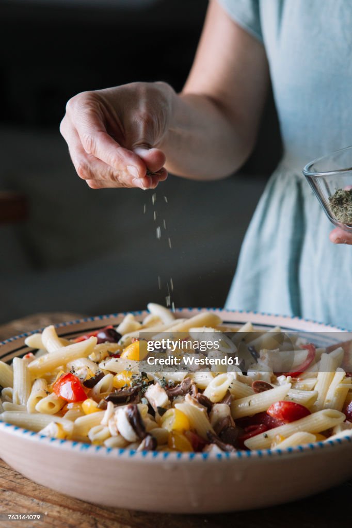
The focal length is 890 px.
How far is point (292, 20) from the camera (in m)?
0.63
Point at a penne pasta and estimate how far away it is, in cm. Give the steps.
Pixel: (298, 426)
Endpoints: (245, 444), (342, 413)
Size in pixels = √((342 - 245)² + (444 - 413)²) = 102 px
True size ≈ 5.0 cm
Distance from the camera = focal length · true size / size in pixels = 890 · 5.0 / 102 = 43.6 cm
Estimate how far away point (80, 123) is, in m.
0.46
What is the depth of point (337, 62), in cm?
61.1
